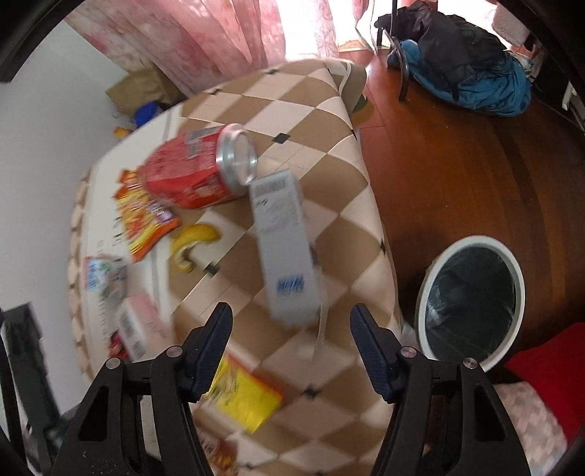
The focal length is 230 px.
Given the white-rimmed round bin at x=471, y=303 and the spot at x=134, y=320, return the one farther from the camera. white-rimmed round bin at x=471, y=303
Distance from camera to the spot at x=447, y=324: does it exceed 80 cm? no
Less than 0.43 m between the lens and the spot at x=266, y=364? yes
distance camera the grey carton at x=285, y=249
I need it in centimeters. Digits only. 15.7
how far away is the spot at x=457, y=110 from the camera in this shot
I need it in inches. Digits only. 22.1
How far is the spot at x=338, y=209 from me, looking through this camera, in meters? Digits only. 0.184
